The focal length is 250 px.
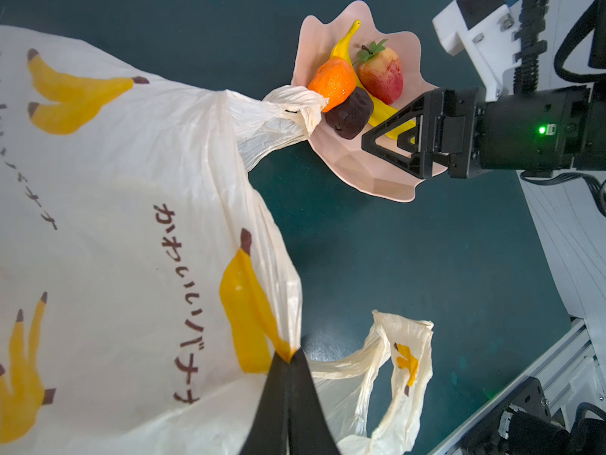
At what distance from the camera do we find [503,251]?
0.488m

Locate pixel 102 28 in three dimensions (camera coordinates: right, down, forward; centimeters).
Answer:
(-21.4, -19.9, 25.5)

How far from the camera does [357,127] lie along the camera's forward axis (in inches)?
12.74

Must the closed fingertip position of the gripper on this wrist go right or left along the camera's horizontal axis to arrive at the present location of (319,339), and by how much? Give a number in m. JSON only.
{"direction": "right", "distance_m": 0.025}

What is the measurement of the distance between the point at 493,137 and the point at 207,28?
0.330 m

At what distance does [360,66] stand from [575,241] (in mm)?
538

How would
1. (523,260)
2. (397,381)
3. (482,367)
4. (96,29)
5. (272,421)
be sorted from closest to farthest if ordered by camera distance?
1. (272,421)
2. (397,381)
3. (96,29)
4. (482,367)
5. (523,260)

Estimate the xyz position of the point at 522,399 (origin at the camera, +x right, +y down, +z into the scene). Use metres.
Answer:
(0.350, 0.256, 0.434)

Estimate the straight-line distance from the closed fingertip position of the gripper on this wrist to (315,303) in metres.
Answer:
0.223

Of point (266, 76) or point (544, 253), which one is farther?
point (544, 253)

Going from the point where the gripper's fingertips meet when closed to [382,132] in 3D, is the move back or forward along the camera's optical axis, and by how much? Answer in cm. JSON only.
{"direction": "forward", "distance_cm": 16.1}

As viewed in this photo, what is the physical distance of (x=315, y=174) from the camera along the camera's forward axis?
34.2cm

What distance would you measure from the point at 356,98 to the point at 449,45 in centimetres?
11.3

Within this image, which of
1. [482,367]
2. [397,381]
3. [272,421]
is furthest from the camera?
[482,367]

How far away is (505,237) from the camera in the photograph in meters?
0.498

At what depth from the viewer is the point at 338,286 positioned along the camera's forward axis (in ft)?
1.086

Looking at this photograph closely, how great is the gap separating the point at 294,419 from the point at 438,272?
0.404 m

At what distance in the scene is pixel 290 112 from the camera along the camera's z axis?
22.6 cm

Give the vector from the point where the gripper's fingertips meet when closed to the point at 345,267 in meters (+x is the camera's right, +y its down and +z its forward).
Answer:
(0.061, 0.000, 0.244)

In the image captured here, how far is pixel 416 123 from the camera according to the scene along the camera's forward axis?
8.94 inches

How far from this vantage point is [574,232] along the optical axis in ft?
1.730

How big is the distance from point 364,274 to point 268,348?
26.5cm

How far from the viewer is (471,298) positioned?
1.417 feet

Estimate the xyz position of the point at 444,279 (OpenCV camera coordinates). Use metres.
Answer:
(0.219, 0.075, 0.413)

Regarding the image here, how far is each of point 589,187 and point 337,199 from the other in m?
0.504

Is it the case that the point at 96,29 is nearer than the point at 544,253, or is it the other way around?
the point at 96,29

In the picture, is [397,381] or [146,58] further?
[146,58]
